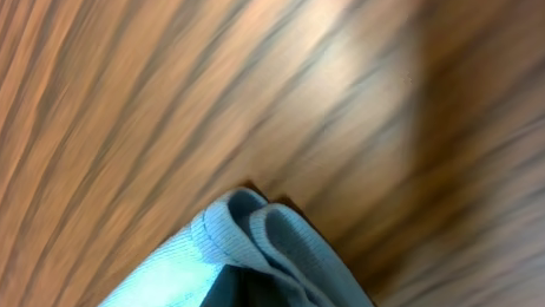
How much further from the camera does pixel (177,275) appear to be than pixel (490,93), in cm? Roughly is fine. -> Measured from the camera, pixel (177,275) sits behind pixel (490,93) by 3 centimeters.
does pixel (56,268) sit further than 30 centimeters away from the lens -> no
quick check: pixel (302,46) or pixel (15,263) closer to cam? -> Of pixel (302,46) and pixel (15,263), nearest the camera position is pixel (302,46).
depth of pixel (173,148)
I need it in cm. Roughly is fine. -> The distance from the camera to pixel (173,148) is 10 centimeters.
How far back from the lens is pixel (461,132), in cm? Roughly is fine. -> Pixel (461,132) is at a depth of 7 centimeters.
